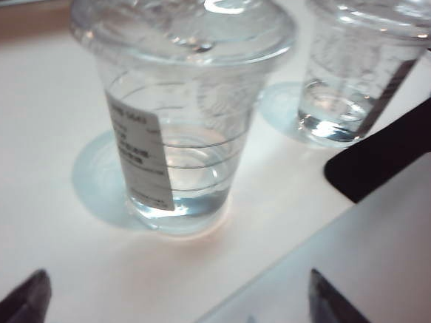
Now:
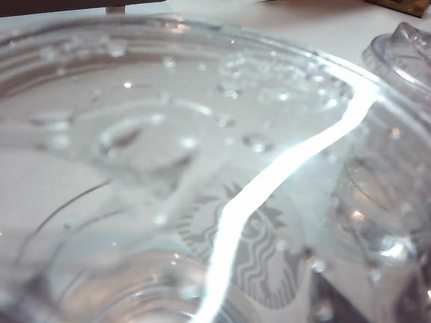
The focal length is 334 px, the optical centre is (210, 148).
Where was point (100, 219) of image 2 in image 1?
hidden
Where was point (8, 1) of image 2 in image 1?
out of view
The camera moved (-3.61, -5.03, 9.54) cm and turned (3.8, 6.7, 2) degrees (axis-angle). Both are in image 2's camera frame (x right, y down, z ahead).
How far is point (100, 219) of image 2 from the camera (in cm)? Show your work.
Match in image 1: hidden, so can't triangulate
Depth by eye ≈ 21.1 cm
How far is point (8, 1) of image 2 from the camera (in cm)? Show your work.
Match in image 1: out of view, so can't triangulate
Depth by eye ≈ 33.3 cm
